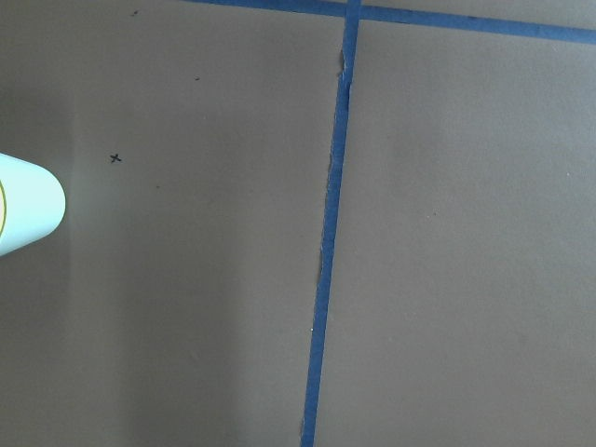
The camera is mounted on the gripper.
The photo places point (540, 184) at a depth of 329 millimetres.
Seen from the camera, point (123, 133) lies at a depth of 320 millimetres.
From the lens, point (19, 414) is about 337 millimetres away.
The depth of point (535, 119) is 324 millimetres.
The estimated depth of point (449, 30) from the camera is 318 millimetres.
